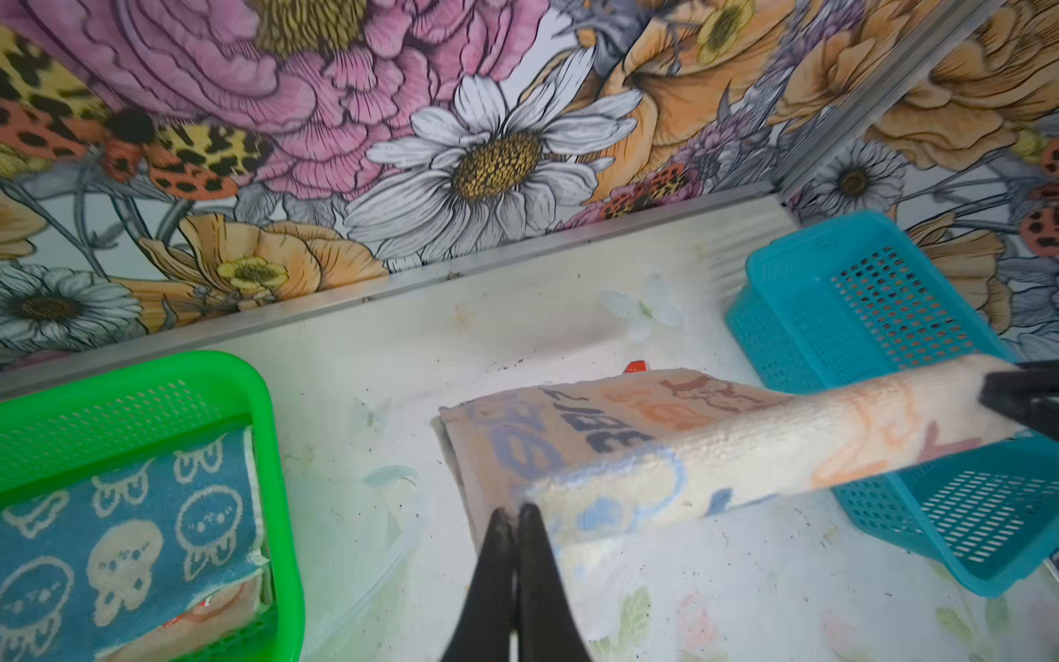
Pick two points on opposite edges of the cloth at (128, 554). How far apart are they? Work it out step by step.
Physical size ≈ 13.2 cm
Endpoints: (100, 474), (154, 629)
Size in the image = √((154 - 100)² + (629 - 474)²) = 164 px
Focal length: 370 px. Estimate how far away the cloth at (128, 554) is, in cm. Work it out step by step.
Distance = focal length · physical size / size in the image = 370 · 13.2 / 164 = 29.8 cm
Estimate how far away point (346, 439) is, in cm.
39.3
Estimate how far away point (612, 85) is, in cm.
37.2
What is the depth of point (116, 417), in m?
0.315
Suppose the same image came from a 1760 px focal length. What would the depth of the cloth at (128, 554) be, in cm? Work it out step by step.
Distance = focal length · physical size / size in the image = 1760 · 13.2 / 164 = 141.7 cm
